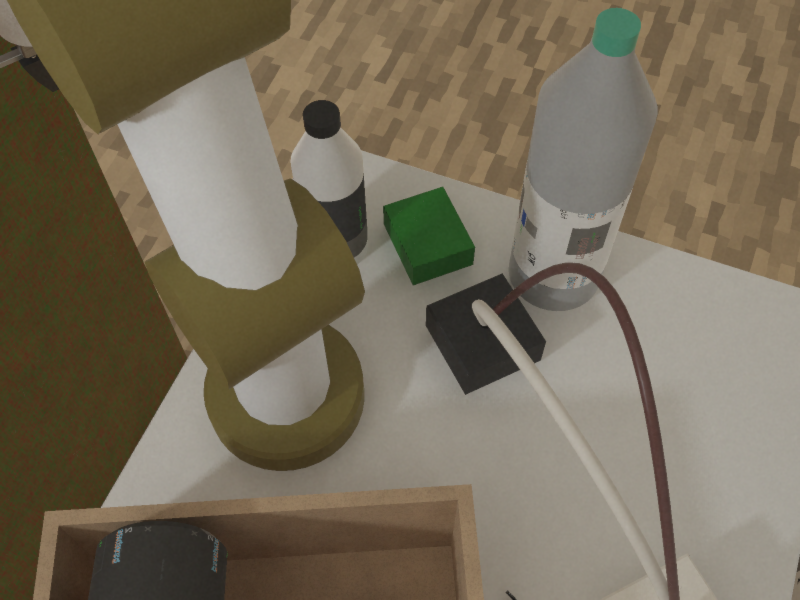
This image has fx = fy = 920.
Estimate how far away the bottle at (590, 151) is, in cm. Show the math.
Real size ≈ 8.4 cm
Edges: (531, 141), (641, 161)
Apparent size = √((641 - 531)² + (161 - 141)²) = 112 px
Depth = focal length × real size / apparent size = 920 × 8.4 / 112 = 69.0 cm
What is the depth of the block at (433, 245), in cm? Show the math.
Real size ≈ 8.3 cm
Edges: (411, 197), (447, 273)
Apparent size = √((447 - 411)² + (273 - 197)²) = 84 px
Depth = focal length × real size / apparent size = 920 × 8.3 / 84 = 90.9 cm
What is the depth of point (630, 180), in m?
0.712
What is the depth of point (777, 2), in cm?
221.8
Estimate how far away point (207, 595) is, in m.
0.597
